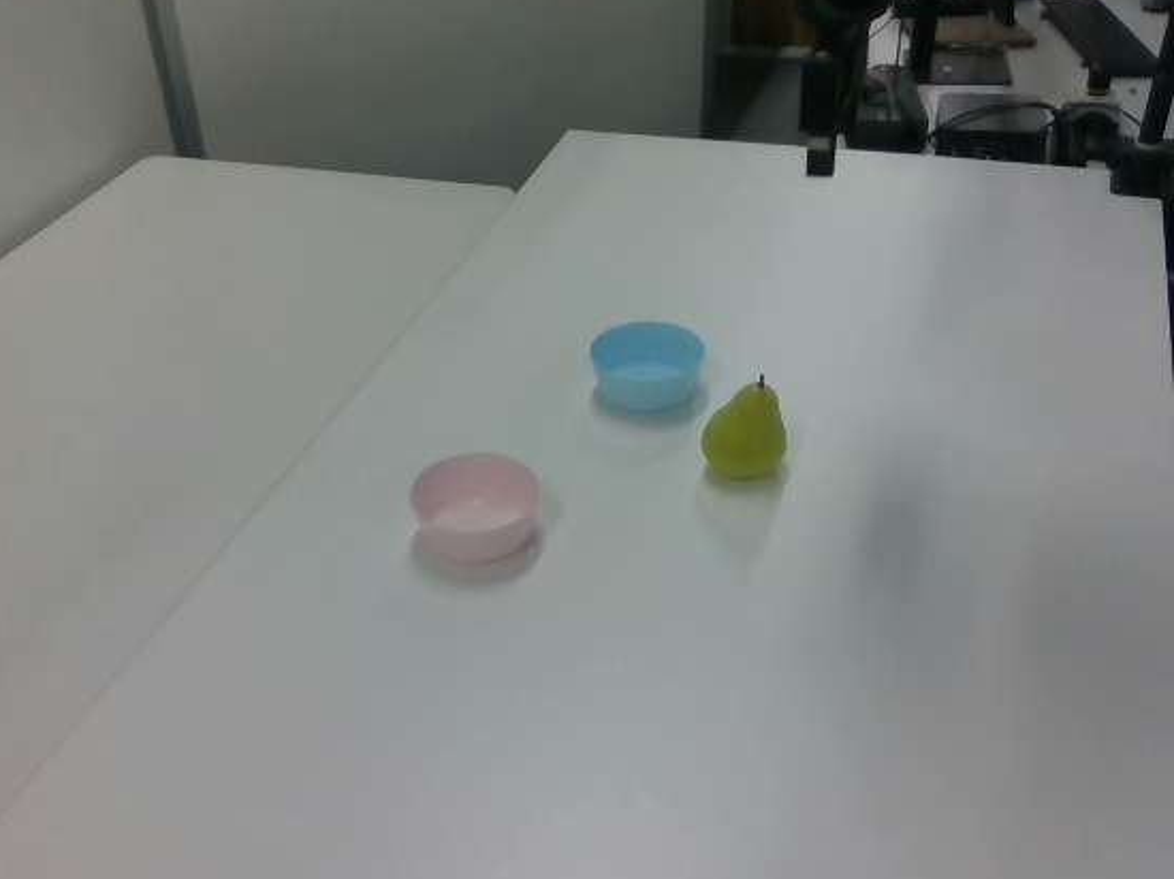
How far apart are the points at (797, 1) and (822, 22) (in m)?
0.029
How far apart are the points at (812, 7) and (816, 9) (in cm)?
0.4
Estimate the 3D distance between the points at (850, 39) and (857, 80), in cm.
6.8
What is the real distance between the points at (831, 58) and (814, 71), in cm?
1.5
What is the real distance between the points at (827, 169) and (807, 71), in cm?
8.5
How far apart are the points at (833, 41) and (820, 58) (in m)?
0.029
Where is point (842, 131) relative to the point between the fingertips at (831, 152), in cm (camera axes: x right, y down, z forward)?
1.7, -2.6, 3.0
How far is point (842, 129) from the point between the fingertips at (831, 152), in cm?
4.4
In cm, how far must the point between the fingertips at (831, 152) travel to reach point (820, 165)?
5.6
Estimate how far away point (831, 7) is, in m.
0.979
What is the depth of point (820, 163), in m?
1.034
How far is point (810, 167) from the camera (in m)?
1.038
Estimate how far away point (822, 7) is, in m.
0.983
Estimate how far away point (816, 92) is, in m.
0.987
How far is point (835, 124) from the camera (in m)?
0.999
